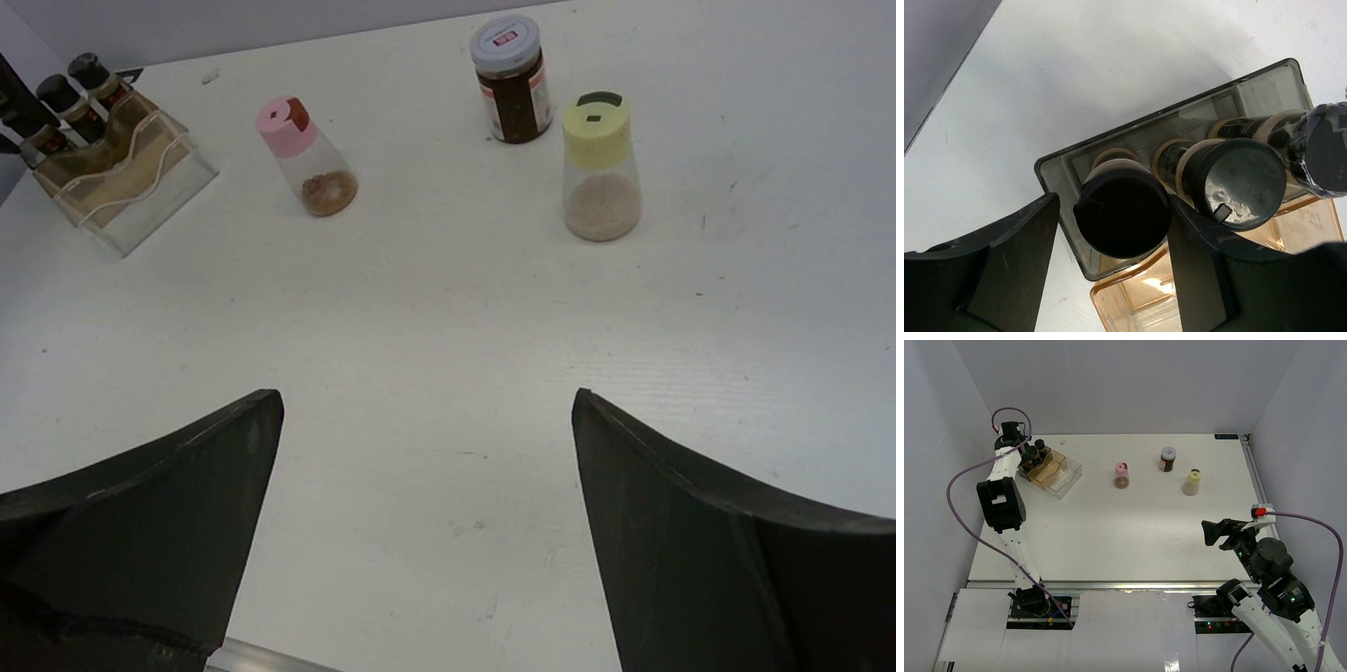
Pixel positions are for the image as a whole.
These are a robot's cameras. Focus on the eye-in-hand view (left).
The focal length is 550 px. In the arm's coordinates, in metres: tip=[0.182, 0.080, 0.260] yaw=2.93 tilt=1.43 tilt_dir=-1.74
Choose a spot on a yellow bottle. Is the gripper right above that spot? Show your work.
Yellow bottle: pixel (600, 168)
Spot straight below the gripper: (549, 559)
Offset right in the image ≈ 0.071 m
Offset up in the image ≈ 0.250 m
Image right, in the arm's axes = (cos(yaw), sin(yaw)) = (cos(2.93), sin(2.93)) = (-0.978, 0.210)
Image up, in the arm's axes = (-sin(yaw), cos(yaw)) = (-0.210, -0.978)
Move = offset right × image right + offset up × image up = 0.071 × (-0.978, 0.210) + 0.250 × (-0.210, -0.978) = (-0.122, -0.230) m
New position = tip + move = (0.182, 0.080) + (-0.122, -0.230) = (0.060, -0.150) m
Distance to move = √((-0.122)² + (-0.230)²) = 0.260 m
Lined up (within 0.02 m)? 0.260 ≥ 0.02, so no
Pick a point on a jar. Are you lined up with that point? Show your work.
Jar: pixel (510, 80)
Spot straight below the gripper: (549, 559)
Offset right in the image ≈ 0.011 m, ignoring height (the point only appears left of the landing spot because of the viewpoint)
Offset up in the image ≈ 0.382 m
Image right, in the arm's axes = (cos(yaw), sin(yaw)) = (cos(2.93), sin(2.93)) = (-0.978, 0.210)
Image up, in the arm's axes = (-sin(yaw), cos(yaw)) = (-0.210, -0.978)
Move = offset right × image right + offset up × image up = 0.011 × (-0.978, 0.210) + 0.382 × (-0.210, -0.978) = (-0.091, -0.371) m
New position = tip + move = (0.182, 0.080) + (-0.091, -0.371) = (0.091, -0.291) m
Distance to move = √((-0.091)² + (-0.371)²) = 0.382 m
Lined up (within 0.02 m)? 0.382 ≥ 0.02, so no
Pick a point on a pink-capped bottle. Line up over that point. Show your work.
Pink-capped bottle: pixel (311, 155)
Spot straight below the gripper: (549, 559)
Offset right in the image ≈ -0.180 m
Offset up in the image ≈ 0.352 m
Image right, in the arm's axes = (cos(yaw), sin(yaw)) = (cos(2.93), sin(2.93)) = (-0.978, 0.210)
Image up, in the arm's axes = (-sin(yaw), cos(yaw)) = (-0.210, -0.978)
Move = offset right × image right + offset up × image up = -0.180 × (-0.978, 0.210) + 0.352 × (-0.210, -0.978) = (0.102, -0.382) m
New position = tip + move = (0.182, 0.080) + (0.102, -0.382) = (0.284, -0.302) m
Distance to move = √(0.102² + (-0.382)²) = 0.395 m
Lined up already (within 0.02 m)? 0.395 ≥ 0.02, so no
